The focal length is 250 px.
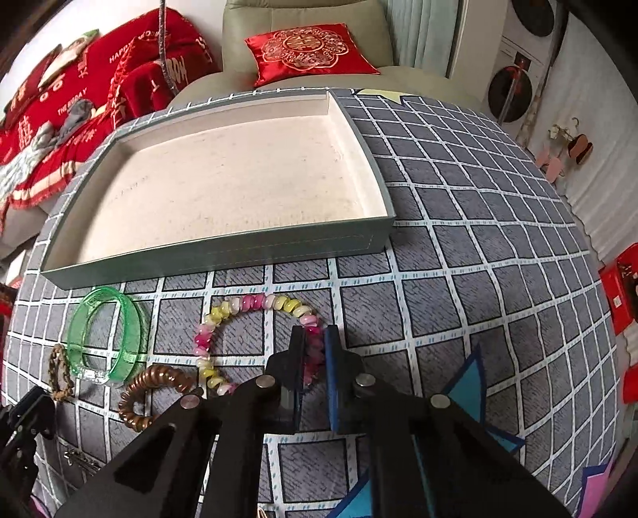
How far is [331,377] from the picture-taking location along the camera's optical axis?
8.5 centimetres

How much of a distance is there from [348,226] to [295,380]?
0.080 metres

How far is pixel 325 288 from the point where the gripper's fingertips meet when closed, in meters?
0.031

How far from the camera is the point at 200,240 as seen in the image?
0.117 meters

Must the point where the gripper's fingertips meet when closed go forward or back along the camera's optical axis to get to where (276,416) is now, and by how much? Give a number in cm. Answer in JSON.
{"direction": "back", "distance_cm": 6.2}

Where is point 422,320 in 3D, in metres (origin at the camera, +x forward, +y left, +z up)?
(0.132, -0.065, -0.028)

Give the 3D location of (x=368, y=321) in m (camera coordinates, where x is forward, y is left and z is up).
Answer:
(0.133, -0.031, -0.028)

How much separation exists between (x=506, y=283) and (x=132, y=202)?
0.330 meters

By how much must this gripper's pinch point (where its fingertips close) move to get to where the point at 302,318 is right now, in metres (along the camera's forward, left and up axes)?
(0.002, 0.006, 0.011)

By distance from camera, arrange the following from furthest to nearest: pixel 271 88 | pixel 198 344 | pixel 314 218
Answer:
pixel 271 88
pixel 314 218
pixel 198 344

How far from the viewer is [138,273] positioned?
0.136m

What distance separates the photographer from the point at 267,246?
0.131 meters

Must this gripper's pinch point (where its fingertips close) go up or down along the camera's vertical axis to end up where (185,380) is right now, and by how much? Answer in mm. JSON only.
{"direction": "down", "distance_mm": 21}

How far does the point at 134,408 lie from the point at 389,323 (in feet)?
0.543

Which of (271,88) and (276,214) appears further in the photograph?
(271,88)

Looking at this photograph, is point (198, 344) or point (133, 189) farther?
point (133, 189)

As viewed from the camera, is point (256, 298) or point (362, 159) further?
point (362, 159)

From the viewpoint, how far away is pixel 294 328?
0.379 feet

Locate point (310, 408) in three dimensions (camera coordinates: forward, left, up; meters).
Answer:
(0.110, 0.001, -0.069)

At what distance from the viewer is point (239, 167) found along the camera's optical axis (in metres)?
0.197

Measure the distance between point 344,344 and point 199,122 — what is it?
0.285 metres

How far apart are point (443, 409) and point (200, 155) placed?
10.68 inches

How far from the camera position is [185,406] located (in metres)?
0.063

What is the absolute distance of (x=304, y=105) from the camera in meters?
0.237

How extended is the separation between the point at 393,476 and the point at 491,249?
7.21 inches

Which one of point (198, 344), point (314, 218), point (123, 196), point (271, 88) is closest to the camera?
point (198, 344)

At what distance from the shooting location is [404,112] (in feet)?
0.896
